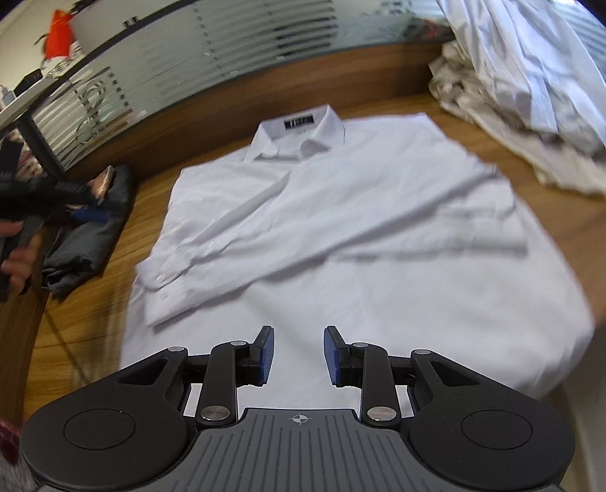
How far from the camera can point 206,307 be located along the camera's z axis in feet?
0.971

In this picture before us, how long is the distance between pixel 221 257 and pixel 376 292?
179mm

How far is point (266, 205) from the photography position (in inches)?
13.98

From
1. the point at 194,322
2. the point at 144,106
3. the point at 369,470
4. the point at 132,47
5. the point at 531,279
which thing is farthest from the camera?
the point at 144,106

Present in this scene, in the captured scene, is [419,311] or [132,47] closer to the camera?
[419,311]

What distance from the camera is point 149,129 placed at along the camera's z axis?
1.660ft

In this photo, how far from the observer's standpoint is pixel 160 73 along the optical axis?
0.428 meters

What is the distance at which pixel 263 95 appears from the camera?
20.27 inches

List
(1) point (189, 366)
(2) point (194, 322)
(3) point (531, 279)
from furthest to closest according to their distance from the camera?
1. (2) point (194, 322)
2. (3) point (531, 279)
3. (1) point (189, 366)

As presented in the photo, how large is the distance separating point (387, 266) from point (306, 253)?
0.084 m

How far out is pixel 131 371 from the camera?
6.9 centimetres

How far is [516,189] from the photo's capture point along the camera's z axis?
29.6 centimetres

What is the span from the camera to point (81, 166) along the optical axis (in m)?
0.509

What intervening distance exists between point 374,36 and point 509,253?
514mm

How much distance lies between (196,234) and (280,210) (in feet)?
0.381

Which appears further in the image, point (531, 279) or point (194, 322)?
point (194, 322)

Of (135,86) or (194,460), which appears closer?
(194,460)

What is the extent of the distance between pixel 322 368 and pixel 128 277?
322 millimetres

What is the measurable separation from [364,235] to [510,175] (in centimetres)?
25.3

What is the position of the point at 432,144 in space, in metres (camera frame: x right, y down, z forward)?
(0.196, -0.178, 0.373)

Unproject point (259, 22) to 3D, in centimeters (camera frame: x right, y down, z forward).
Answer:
(-8.5, -46.1, 39.7)

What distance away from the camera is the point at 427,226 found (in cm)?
28.5

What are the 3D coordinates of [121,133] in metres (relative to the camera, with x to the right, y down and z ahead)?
(-0.406, -0.286, 0.493)
